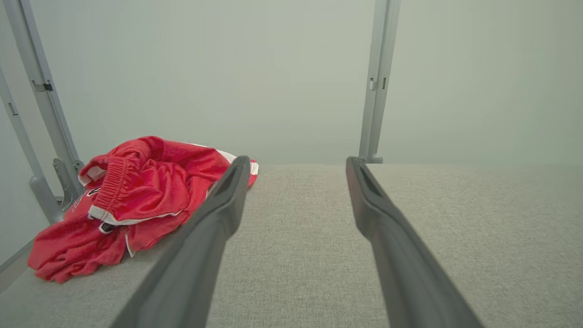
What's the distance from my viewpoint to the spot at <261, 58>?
Roughly 69.2 centimeters from the viewpoint.
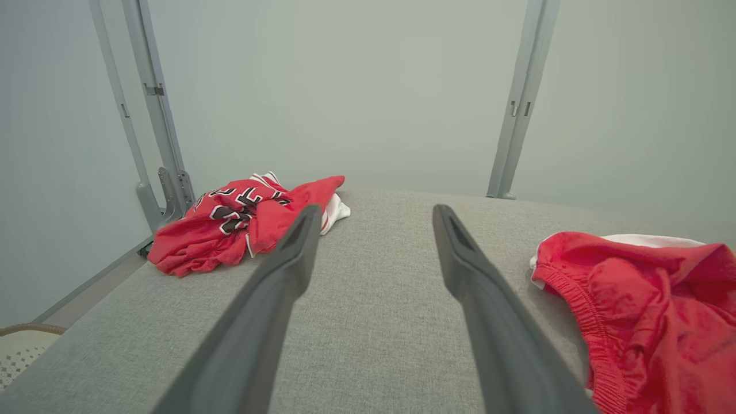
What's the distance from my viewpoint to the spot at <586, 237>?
Roughly 28.3 centimeters from the viewpoint.
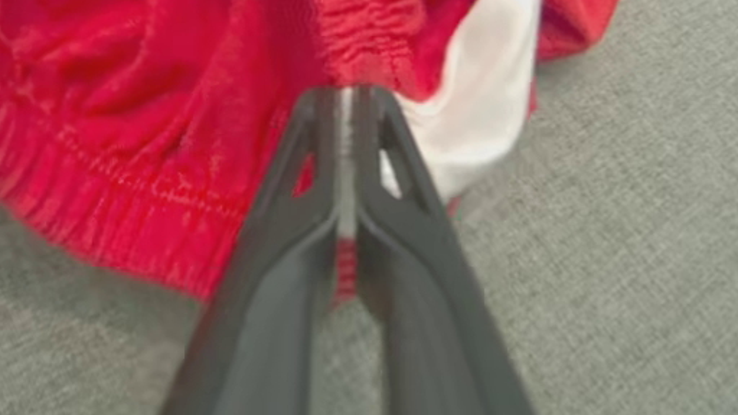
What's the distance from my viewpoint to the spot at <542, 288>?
Roughly 15.8 centimeters from the viewpoint.
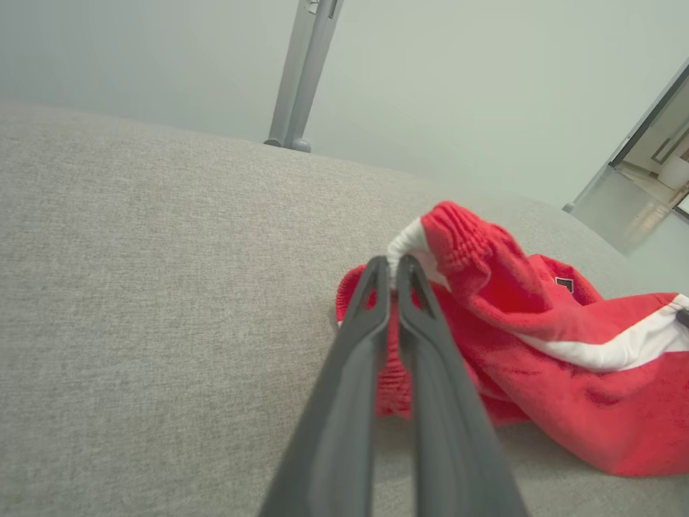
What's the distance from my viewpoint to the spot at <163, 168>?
Roughly 27.7 centimeters from the viewpoint.
